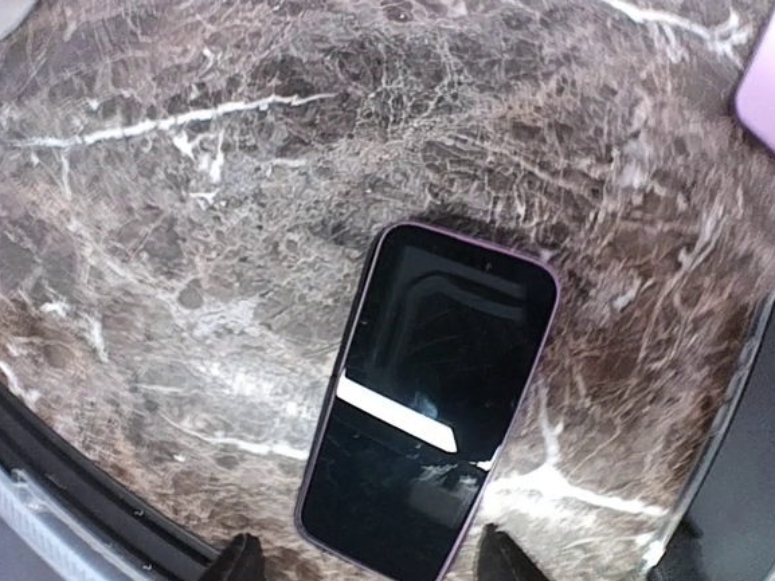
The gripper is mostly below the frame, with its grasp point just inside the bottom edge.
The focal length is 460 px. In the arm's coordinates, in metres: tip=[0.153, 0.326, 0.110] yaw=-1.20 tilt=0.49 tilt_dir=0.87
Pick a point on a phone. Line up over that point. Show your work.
Phone: at (453, 309)
Where the gripper would land: (426, 453)
Offset right in the image: about 0.011 m
Offset up in the image: about 0.055 m
Image right, in the arm's axes = (cos(yaw), sin(yaw)) = (cos(-1.20), sin(-1.20)) = (0.362, -0.932)
Image up, in the arm's axes = (-sin(yaw), cos(yaw)) = (0.932, 0.362)
Move = offset right * image right + offset up * image up = 0.011 * (0.362, -0.932) + 0.055 * (0.932, 0.362) = (0.055, 0.010) m
Target = tip + move = (0.153, 0.326) + (0.055, 0.010) = (0.208, 0.336) m
Distance to move = sqrt(0.055^2 + 0.010^2) = 0.056 m
Lined up already (within 0.02 m)? 0.056 >= 0.02, so no
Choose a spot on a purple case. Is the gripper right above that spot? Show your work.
Purple case: at (477, 242)
Where the gripper would land: (426, 453)
Offset right in the image: about 0.020 m
Offset up in the image: about 0.079 m
Image right, in the arm's axes = (cos(yaw), sin(yaw)) = (cos(-1.20), sin(-1.20)) = (0.362, -0.932)
Image up, in the arm's axes = (-sin(yaw), cos(yaw)) = (0.932, 0.362)
Move = offset right * image right + offset up * image up = 0.020 * (0.362, -0.932) + 0.079 * (0.932, 0.362) = (0.081, 0.010) m
Target = tip + move = (0.153, 0.326) + (0.081, 0.010) = (0.234, 0.336) m
Distance to move = sqrt(0.081^2 + 0.010^2) = 0.082 m
Lined up (within 0.02 m)? 0.082 >= 0.02, so no
